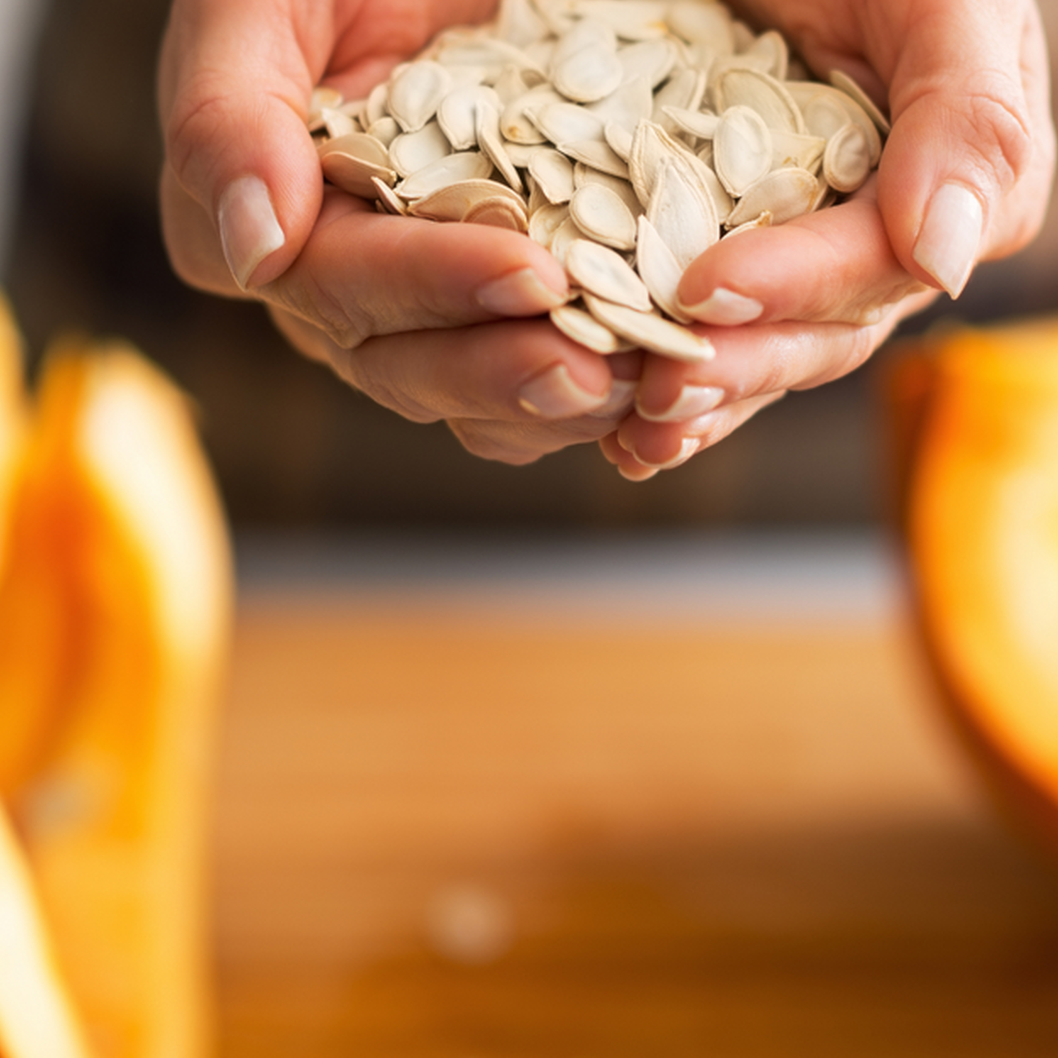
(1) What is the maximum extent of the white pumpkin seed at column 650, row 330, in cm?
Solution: approx. 2.0 cm
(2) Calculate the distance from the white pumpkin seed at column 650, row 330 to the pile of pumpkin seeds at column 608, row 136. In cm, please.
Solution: approx. 6.6 cm
